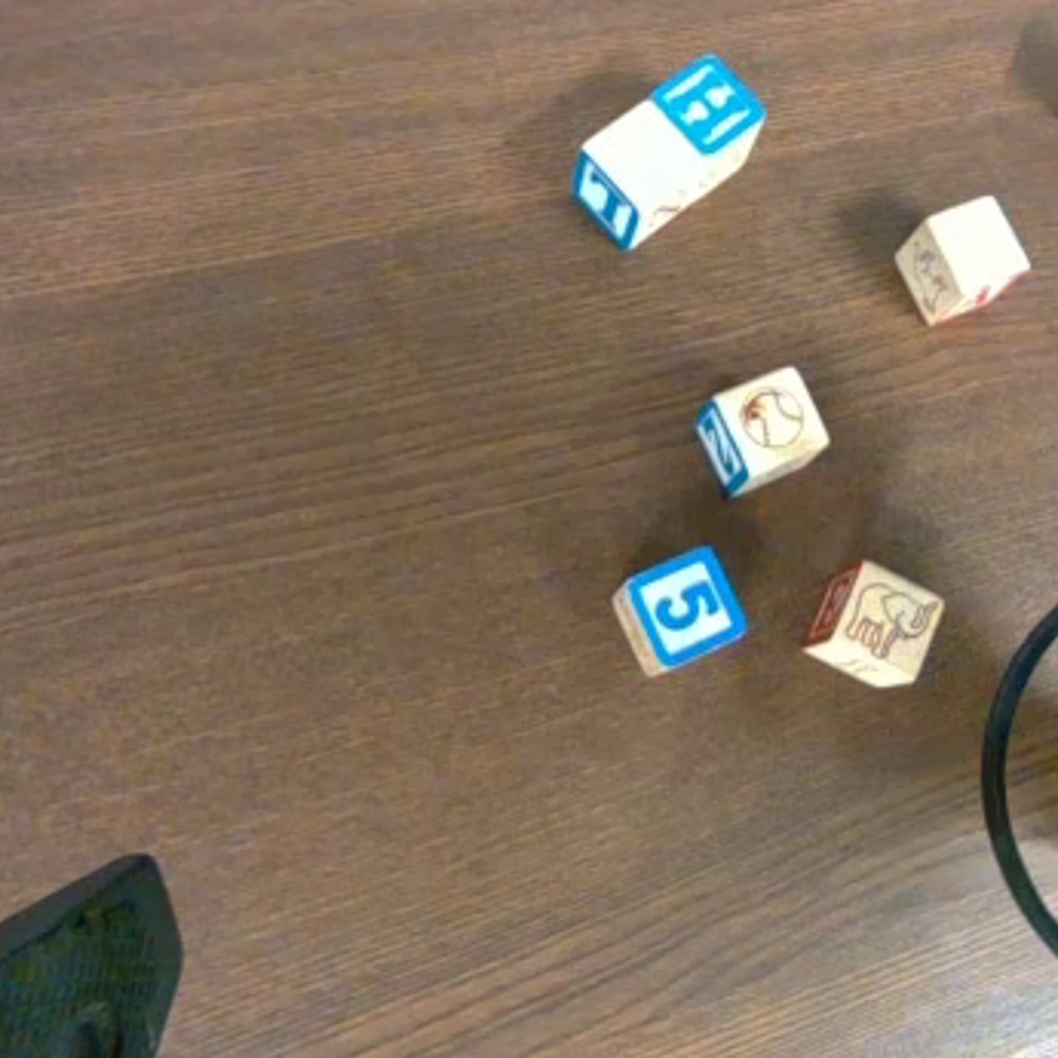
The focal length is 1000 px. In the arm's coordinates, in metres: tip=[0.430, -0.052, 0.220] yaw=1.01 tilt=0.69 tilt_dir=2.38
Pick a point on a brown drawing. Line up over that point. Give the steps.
Brown drawing: at (872, 624)
Spot straight below the gripper: (545, 815)
Offset right in the picture: about 0.099 m
Offset up in the picture: about 0.060 m
Picture right, in the arm's axes = (cos(yaw), sin(yaw)) = (cos(1.01), sin(1.01)) = (0.532, 0.847)
Picture up, in the arm's axes = (-sin(yaw), cos(yaw)) = (-0.847, 0.532)
Move = offset right * picture right + offset up * picture up = 0.099 * (0.532, 0.847) + 0.060 * (-0.847, 0.532) = (0.002, 0.116) m
Target = tip + move = (0.430, -0.052) + (0.002, 0.116) = (0.432, 0.064) m
Length of the move = sqrt(0.002^2 + 0.116^2) = 0.116 m
Lined up before moving (within 0.02 m)? 0.116 >= 0.02, so no
